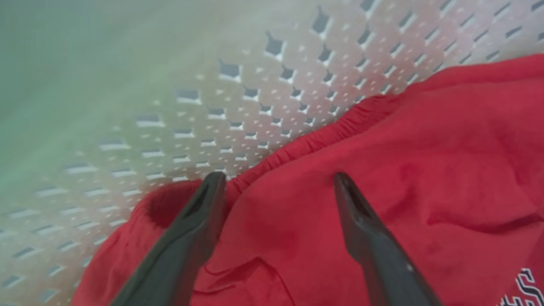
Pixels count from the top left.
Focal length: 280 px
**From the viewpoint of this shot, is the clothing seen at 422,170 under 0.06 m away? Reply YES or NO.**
NO

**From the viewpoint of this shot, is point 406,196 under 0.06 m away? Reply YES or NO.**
NO

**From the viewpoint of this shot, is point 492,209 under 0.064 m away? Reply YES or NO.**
NO

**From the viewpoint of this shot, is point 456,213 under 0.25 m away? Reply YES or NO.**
YES

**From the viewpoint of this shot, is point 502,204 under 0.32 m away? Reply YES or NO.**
YES

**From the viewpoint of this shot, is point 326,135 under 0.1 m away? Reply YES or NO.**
NO

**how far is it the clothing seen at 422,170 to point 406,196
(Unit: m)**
Roughly 0.016 m.

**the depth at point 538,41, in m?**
I'd say 0.121 m.

